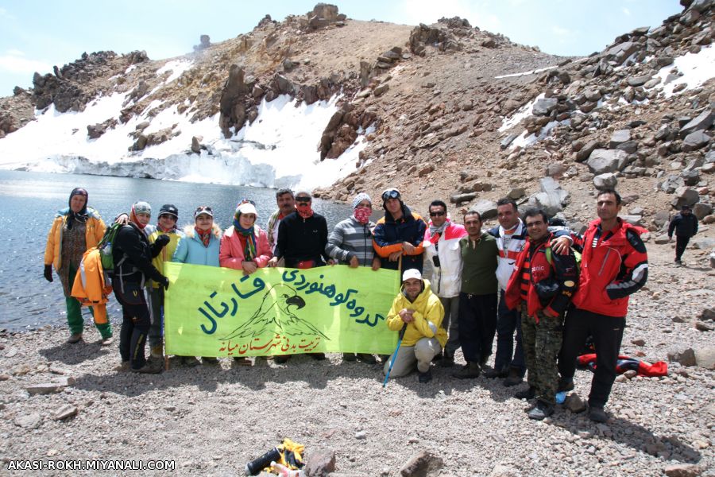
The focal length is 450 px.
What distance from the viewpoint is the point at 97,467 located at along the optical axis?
3734 millimetres

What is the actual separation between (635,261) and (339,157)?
37726mm

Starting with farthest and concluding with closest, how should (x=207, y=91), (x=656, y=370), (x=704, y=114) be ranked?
1. (x=207, y=91)
2. (x=704, y=114)
3. (x=656, y=370)

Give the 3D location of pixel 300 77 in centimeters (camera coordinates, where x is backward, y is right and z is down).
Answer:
(-5712, -718, -2034)

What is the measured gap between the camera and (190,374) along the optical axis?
563cm

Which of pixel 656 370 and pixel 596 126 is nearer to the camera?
pixel 656 370

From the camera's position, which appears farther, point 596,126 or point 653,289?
point 596,126

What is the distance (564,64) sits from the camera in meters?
29.4

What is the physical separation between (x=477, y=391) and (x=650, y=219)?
1239cm

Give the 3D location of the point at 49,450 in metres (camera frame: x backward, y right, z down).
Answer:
(-3.92, -2.67, 1.84)

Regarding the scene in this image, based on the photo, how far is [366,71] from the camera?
48.2m

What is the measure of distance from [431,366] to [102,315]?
4876mm

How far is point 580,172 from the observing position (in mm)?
18891

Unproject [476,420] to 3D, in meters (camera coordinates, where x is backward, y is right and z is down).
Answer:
(-4.46, 1.17, 1.80)

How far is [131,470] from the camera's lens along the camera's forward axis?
12.2 ft

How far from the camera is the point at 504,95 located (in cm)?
3028

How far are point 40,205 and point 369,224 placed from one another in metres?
30.3

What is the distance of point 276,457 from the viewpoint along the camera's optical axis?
376cm

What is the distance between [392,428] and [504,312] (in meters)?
1.97

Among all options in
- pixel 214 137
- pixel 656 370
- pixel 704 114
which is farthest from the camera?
pixel 214 137

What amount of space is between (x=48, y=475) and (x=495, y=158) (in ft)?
79.2

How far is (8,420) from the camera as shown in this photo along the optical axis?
4.42m

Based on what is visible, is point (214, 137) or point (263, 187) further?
point (214, 137)
